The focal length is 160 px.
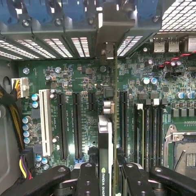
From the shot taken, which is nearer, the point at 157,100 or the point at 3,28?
the point at 3,28

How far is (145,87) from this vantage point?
0.215m

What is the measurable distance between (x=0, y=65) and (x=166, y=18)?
0.179 meters

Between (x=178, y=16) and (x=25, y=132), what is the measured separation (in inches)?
8.41

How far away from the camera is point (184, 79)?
0.708 ft

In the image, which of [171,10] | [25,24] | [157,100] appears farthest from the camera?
[157,100]

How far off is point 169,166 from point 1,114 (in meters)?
0.226

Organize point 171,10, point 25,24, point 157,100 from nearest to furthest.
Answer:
1. point 25,24
2. point 171,10
3. point 157,100

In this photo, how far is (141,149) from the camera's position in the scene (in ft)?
0.719

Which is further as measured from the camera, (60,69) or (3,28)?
(60,69)

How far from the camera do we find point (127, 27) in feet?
0.335

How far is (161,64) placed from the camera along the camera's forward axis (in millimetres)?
213

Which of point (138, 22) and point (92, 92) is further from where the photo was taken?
point (92, 92)

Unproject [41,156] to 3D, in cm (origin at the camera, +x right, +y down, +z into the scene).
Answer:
(-7.6, 7.9, 21.5)

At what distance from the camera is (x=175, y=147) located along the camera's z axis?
22.1cm

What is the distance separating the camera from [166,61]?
212mm

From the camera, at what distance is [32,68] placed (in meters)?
0.211

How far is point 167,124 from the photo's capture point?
219mm

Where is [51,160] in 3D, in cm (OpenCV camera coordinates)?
(-6.5, 8.7, 22.1)

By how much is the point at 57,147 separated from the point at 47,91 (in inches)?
3.11

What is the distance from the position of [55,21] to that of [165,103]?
160 mm

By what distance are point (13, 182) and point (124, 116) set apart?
165mm

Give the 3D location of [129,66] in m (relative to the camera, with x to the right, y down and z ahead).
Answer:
(0.042, -0.042, 0.213)
